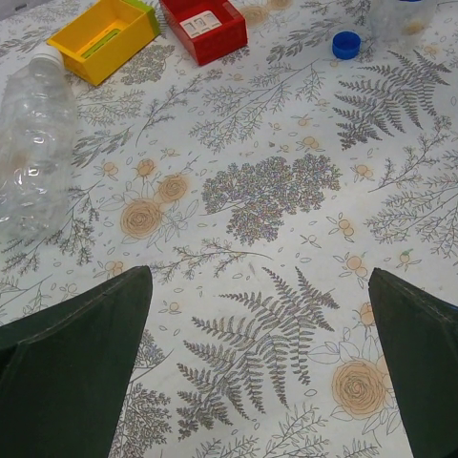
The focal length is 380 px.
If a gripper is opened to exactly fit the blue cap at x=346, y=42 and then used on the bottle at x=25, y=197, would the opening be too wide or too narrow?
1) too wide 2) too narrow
2

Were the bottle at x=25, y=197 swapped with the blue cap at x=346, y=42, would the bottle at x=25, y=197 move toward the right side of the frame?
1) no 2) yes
2

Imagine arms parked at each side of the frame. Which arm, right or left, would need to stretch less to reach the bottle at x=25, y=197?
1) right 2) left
2

